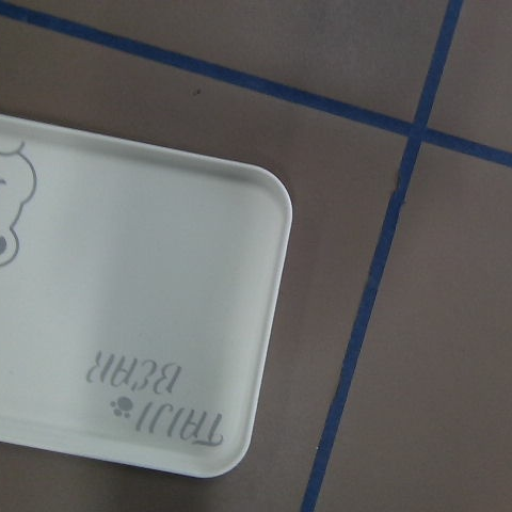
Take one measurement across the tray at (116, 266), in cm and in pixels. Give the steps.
True span: about 22.8 cm
Edges: (66, 453), (125, 140)
Span in the image = sqrt((125 - 66)^2 + (453 - 140)^2) = 319 px
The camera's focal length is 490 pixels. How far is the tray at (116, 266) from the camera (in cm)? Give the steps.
Distance = focal length * true span / span in the image = 490 * 22.8 / 319 = 35.0 cm
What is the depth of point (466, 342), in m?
0.366
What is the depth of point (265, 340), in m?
0.357
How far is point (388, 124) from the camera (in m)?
0.356
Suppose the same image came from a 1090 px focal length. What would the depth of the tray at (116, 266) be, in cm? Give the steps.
Distance = focal length * true span / span in the image = 1090 * 22.8 / 319 = 77.9 cm
